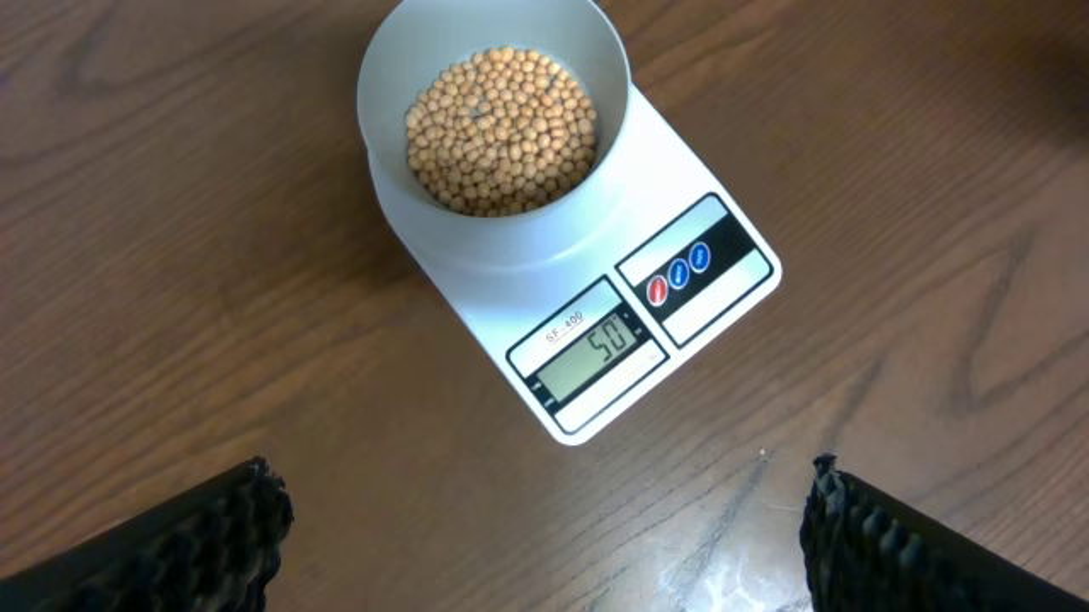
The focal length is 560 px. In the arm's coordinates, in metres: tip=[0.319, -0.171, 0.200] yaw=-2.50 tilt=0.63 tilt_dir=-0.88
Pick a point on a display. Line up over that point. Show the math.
Display: pixel (606, 340)
Where the gripper would land: (558, 438)
Gap right in the picture ≈ 0.024 m
Gap up in the picture ≈ 0.049 m
Picture right, in the arm's axes = (cos(yaw), sin(yaw)) = (cos(-2.50), sin(-2.50)) = (-0.801, -0.598)
Picture up, in the arm's axes = (-sin(yaw), cos(yaw)) = (0.598, -0.801)
Move = gap right * picture right + gap up * picture up = 0.024 * (-0.801, -0.598) + 0.049 * (0.598, -0.801) = (0.010, -0.054) m
Goal = tip + move = (0.319, -0.171) + (0.010, -0.054) = (0.329, -0.225) m
Distance to move = sqrt(0.010^2 + (-0.054)^2) = 0.055 m
Lined up before the move (within 0.02 m)? 0.055 >= 0.02, so no
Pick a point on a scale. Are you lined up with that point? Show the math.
Scale: pixel (596, 286)
Where the gripper would land: (558, 438)
Gap right in the picture ≈ 0.019 m
Gap up in the picture ≈ 0.077 m
Picture right, in the arm's axes = (cos(yaw), sin(yaw)) = (cos(-2.50), sin(-2.50)) = (-0.801, -0.598)
Picture up, in the arm's axes = (-sin(yaw), cos(yaw)) = (0.598, -0.801)
Move = gap right * picture right + gap up * picture up = 0.019 * (-0.801, -0.598) + 0.077 * (0.598, -0.801) = (0.031, -0.073) m
Goal = tip + move = (0.319, -0.171) + (0.031, -0.073) = (0.350, -0.244) m
Distance to move = sqrt(0.031^2 + (-0.073)^2) = 0.079 m
Lined up (within 0.02 m)? 0.079 >= 0.02, so no
